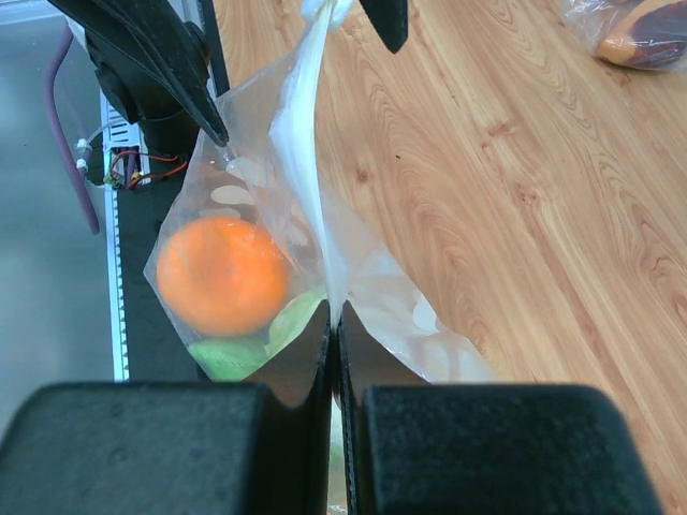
distance from camera to the spot at (x=30, y=337)?
35.7 cm
Tell me how far into the scene the spot at (x=373, y=148) sits, measured from the camera.
45.2 cm
Camera distance of the spot at (x=513, y=279)?
38.7 cm
Could you check which is nearer to the camera, the spot at (x=598, y=313) or the spot at (x=628, y=152)?
The spot at (x=598, y=313)
Q: distance between the spot at (x=598, y=313) and the spot at (x=598, y=202)?
12.3 cm
